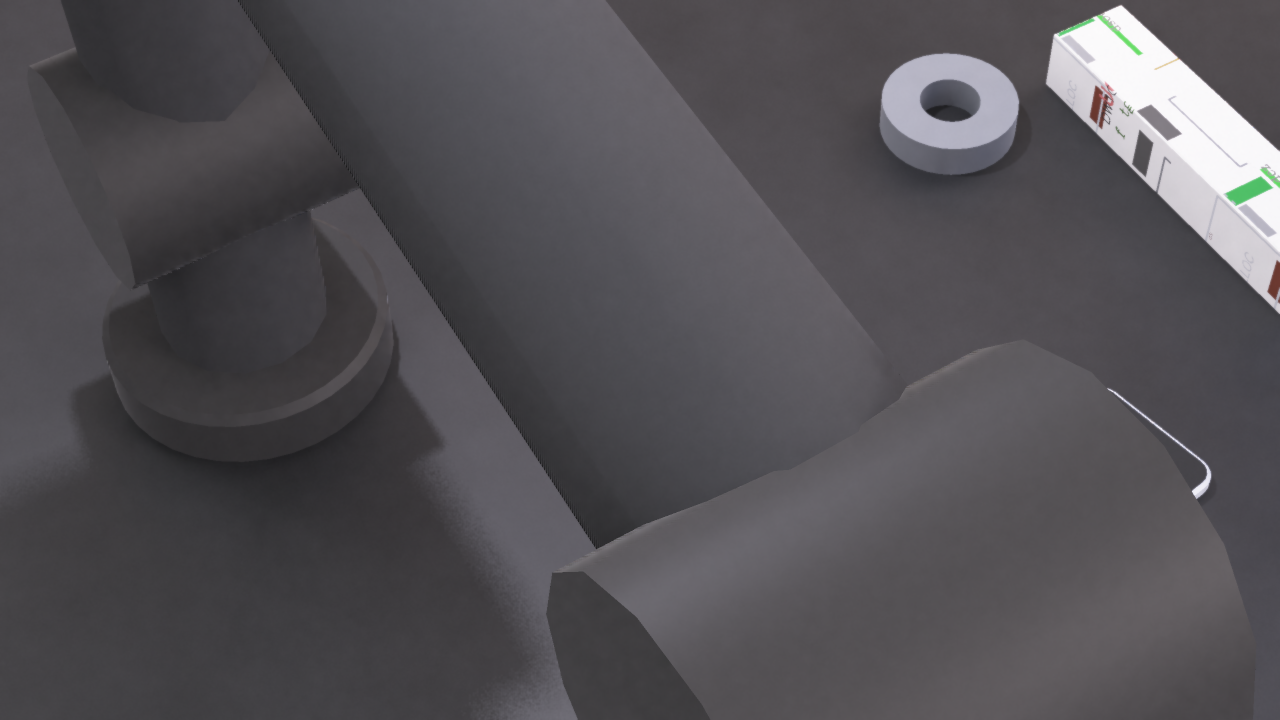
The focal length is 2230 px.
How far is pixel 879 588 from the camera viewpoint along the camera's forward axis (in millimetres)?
437

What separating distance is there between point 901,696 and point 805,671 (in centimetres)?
2.0

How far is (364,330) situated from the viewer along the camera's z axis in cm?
106.0

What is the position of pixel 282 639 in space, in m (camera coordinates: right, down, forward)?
(-0.159, 0.125, 0.993)

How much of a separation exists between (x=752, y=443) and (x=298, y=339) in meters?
0.605

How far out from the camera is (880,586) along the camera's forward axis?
0.437m

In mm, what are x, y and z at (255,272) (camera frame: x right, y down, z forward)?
(-172, -39, 998)

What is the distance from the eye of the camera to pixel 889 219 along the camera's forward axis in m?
1.146

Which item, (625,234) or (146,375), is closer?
(625,234)

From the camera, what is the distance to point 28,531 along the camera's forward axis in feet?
3.390

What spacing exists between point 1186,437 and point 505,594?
33.0 centimetres

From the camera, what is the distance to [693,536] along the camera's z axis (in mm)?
454

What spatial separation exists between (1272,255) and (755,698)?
72.9 centimetres

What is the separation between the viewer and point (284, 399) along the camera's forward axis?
3.395 feet

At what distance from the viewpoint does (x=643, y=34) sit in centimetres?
123.8

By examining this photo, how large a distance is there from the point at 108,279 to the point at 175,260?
0.631ft

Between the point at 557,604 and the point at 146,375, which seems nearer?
the point at 557,604

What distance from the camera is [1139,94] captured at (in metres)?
1.148

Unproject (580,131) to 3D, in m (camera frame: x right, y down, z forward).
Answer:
(-0.014, -0.054, 0.522)

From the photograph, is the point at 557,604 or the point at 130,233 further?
the point at 130,233

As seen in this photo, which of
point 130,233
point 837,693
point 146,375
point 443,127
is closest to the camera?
point 837,693

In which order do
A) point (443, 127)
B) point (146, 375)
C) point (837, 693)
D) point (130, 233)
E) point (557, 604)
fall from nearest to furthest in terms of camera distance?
point (837, 693) < point (557, 604) < point (443, 127) < point (130, 233) < point (146, 375)

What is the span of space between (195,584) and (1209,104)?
1.841 ft
